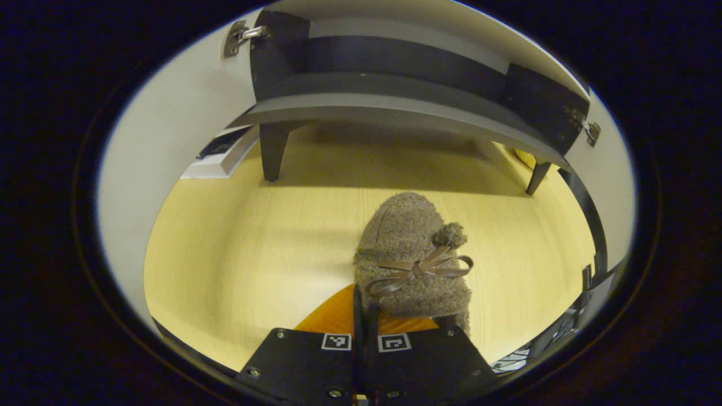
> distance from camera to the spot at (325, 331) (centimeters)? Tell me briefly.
The z-distance from the camera to the spot at (325, 331) is 8 centimeters.
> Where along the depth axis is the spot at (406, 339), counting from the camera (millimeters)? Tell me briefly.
The spot at (406, 339) has a depth from the camera of 64 millimeters.
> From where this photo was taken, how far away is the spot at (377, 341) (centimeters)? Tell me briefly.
The camera sees the spot at (377, 341) at a depth of 7 centimeters.
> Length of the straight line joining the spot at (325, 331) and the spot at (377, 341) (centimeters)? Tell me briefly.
Between the spot at (325, 331) and the spot at (377, 341), the distance is 3 centimeters.
